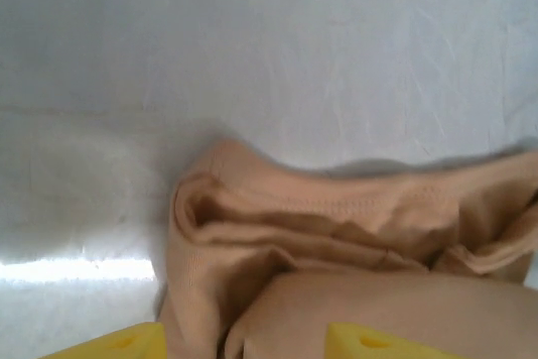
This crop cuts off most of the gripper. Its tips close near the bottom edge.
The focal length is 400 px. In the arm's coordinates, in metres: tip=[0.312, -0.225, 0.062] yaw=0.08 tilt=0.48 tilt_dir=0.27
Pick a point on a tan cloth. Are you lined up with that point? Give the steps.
Tan cloth: at (280, 253)
Where the gripper would land: (199, 282)
Gap right in the picture ≈ 0.029 m
Gap up in the picture ≈ 0.001 m
Picture right, in the arm's axes = (cos(yaw), sin(yaw)) = (cos(0.08), sin(0.08)) = (0.997, 0.080)
Picture up, in the arm's axes = (-sin(yaw), cos(yaw)) = (-0.080, 0.997)
Move = gap right × picture right + gap up × picture up = 0.029 × (0.997, 0.080) + 0.001 × (-0.080, 0.997) = (0.029, 0.003) m
Goal = tip + move = (0.312, -0.225) + (0.029, 0.003) = (0.341, -0.222) m
Length of the move = √(0.029² + 0.003²) = 0.029 m
Lined up (within 0.02 m)? 0.029 ≥ 0.02, so no
